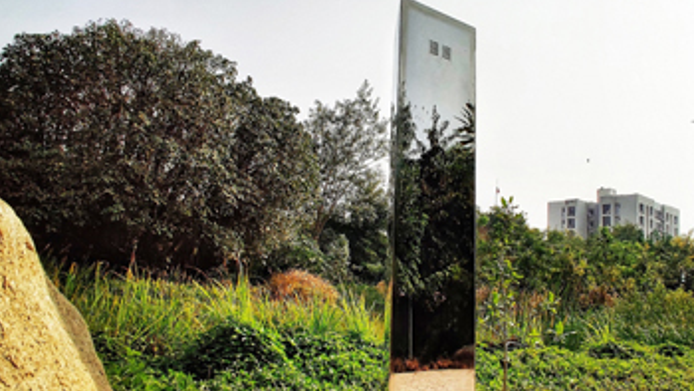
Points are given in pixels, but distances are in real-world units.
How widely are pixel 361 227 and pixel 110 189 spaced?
2.13 meters

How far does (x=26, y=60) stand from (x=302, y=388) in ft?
9.57

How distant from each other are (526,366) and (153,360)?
7.51ft

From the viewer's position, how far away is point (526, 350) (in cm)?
310

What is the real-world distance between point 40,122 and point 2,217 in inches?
119

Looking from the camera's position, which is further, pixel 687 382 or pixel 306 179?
pixel 306 179

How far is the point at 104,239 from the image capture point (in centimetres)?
387

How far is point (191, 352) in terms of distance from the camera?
320 cm

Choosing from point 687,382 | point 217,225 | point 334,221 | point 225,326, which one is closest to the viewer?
point 687,382

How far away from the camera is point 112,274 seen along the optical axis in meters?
3.88

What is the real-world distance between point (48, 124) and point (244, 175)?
134 cm

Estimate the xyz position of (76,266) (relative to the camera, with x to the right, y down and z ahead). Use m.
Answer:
(-1.85, 0.50, 3.78)

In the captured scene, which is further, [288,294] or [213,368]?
[288,294]

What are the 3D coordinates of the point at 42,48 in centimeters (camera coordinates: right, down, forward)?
(-206, -100, 381)

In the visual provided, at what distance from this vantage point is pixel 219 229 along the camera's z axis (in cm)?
408

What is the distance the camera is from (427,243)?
71.5 inches

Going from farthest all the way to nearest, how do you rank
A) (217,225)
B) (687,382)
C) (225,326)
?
(217,225)
(225,326)
(687,382)

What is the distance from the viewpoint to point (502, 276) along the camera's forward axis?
8.44 feet

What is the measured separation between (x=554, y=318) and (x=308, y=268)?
7.07 ft

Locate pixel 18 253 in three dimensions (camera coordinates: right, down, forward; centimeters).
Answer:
(-70, 13, 119)

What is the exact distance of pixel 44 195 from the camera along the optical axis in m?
3.70

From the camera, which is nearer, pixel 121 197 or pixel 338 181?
pixel 121 197

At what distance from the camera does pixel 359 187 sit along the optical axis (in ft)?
16.6
